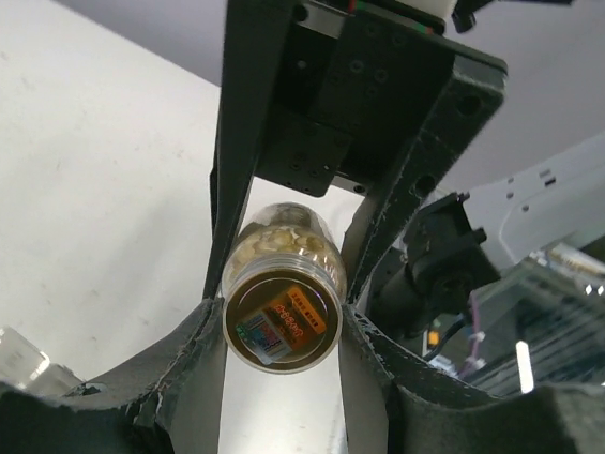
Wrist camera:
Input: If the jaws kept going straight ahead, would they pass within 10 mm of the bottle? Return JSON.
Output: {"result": false}
